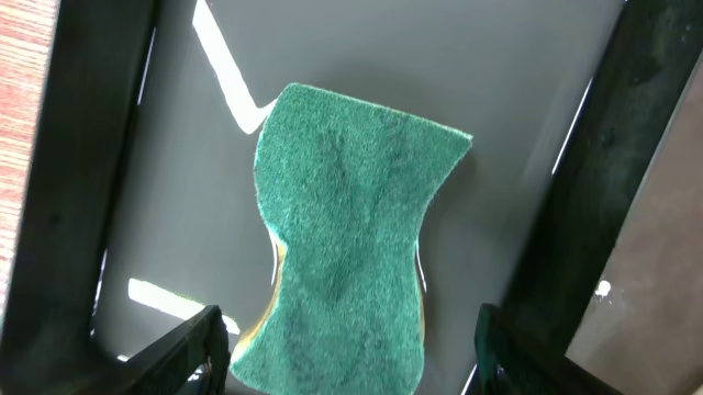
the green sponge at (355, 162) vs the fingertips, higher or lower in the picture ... higher
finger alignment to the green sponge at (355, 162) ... 0.002 m right and 0.030 m up
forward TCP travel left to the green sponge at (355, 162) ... 0.042 m
